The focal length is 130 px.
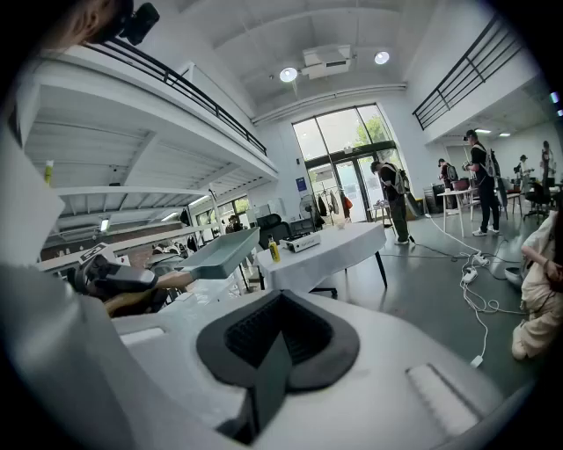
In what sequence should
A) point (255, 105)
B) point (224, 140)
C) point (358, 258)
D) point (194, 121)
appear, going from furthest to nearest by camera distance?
point (255, 105), point (224, 140), point (194, 121), point (358, 258)

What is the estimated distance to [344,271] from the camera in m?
1.727

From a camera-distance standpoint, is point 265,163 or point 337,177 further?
point 337,177

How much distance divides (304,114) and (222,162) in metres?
3.328

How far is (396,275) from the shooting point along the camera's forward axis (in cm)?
118.5

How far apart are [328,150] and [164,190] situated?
4.481 meters

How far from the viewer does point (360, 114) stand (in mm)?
3386

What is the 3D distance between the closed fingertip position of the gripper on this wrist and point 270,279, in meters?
0.681

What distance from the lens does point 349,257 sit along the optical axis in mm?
840

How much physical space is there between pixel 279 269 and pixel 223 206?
200.53 inches

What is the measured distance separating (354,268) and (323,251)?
1.257 meters

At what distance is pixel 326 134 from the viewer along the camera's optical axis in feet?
12.685

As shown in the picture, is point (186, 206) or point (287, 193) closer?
point (186, 206)

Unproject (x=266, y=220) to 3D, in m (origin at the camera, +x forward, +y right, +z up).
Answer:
(1.584, -0.185, 0.054)

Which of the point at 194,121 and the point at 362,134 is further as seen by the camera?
the point at 362,134

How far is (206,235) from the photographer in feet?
17.875

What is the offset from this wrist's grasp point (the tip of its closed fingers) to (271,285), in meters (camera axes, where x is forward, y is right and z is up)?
(0.622, -0.057, -0.298)

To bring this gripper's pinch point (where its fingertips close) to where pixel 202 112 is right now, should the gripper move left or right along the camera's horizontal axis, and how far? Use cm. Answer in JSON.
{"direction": "left", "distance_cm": 107.1}

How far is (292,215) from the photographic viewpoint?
4279mm

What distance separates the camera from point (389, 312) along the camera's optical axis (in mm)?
783

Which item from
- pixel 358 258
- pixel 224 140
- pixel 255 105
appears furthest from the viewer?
pixel 255 105

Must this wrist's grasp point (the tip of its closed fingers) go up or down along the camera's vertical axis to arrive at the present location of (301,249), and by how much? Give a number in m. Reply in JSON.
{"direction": "down", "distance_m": 0.123}

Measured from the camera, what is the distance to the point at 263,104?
3692 millimetres

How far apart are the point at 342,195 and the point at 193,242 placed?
13.208 feet

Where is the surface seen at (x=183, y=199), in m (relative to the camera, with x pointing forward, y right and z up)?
(1.366, -1.185, 0.297)

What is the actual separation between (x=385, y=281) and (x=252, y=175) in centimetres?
413.2

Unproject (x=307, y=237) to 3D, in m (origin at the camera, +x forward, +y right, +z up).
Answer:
(0.975, 0.186, -0.097)
